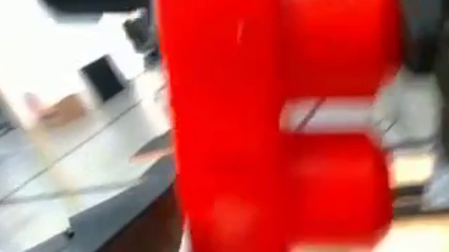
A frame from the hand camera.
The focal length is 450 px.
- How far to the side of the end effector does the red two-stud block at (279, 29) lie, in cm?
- 1.1 cm left or so.
